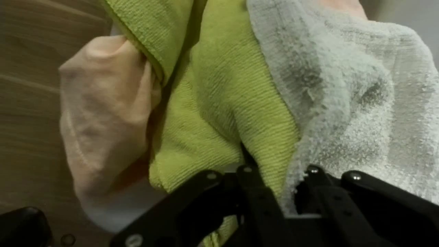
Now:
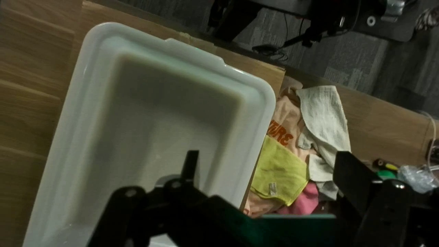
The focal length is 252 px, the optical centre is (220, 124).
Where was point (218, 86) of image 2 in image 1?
out of view
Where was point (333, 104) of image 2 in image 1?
out of view
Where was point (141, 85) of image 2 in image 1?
out of view
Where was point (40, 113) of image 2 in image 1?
[71, 37]
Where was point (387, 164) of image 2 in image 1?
out of view
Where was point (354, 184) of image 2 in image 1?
on the gripper
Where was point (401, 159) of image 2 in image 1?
out of view
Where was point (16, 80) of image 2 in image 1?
out of view
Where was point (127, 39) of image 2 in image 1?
out of view
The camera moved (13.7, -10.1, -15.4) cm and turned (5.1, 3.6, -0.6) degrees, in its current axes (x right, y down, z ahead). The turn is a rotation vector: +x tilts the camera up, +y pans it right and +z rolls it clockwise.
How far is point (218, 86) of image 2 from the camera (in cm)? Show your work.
Same point in image 1: out of view, so can't triangulate
Estimated depth ≈ 42.6 cm
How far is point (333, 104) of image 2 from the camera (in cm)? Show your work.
Same point in image 1: out of view, so can't triangulate
Estimated depth ≈ 77.7 cm
